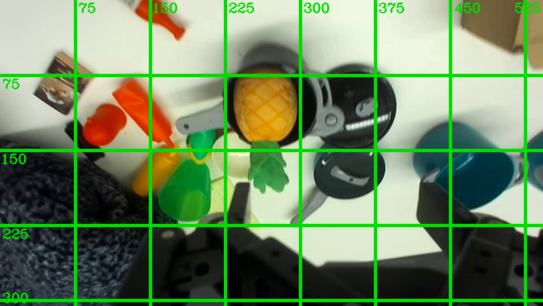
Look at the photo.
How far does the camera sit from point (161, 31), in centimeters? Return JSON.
{"result_cm": 40.6}
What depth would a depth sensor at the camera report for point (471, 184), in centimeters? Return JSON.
{"result_cm": 49.7}
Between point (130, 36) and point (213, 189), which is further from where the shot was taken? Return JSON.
{"result": "point (213, 189)"}
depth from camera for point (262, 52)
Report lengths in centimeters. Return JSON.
{"result_cm": 39.6}
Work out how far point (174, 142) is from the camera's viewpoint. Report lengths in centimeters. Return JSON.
{"result_cm": 50.6}
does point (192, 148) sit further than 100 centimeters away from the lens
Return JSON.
{"result": false}
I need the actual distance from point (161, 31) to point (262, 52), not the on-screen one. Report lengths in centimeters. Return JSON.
{"result_cm": 13.5}
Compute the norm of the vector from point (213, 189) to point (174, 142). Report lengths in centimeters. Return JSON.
{"result_cm": 11.2}
